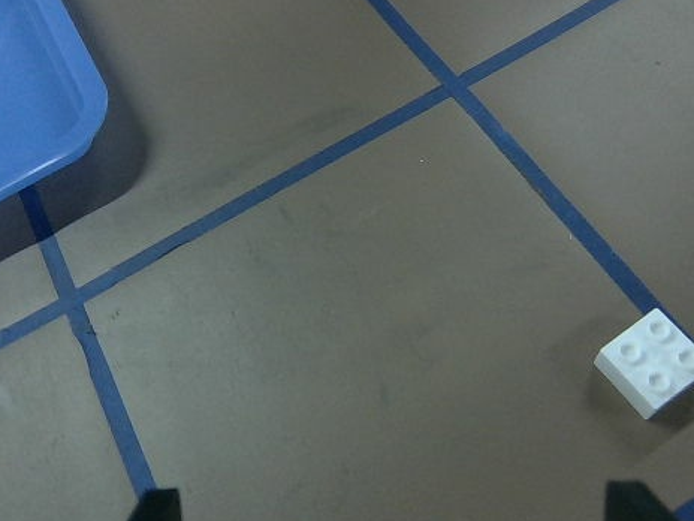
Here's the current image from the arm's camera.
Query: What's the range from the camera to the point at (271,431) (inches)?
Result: about 12.5in
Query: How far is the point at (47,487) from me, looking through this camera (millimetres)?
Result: about 322mm
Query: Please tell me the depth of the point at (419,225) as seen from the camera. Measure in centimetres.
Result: about 35.5cm
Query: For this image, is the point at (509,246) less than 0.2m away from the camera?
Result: no
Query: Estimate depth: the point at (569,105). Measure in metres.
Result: about 0.373m
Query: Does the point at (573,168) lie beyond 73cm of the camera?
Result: no
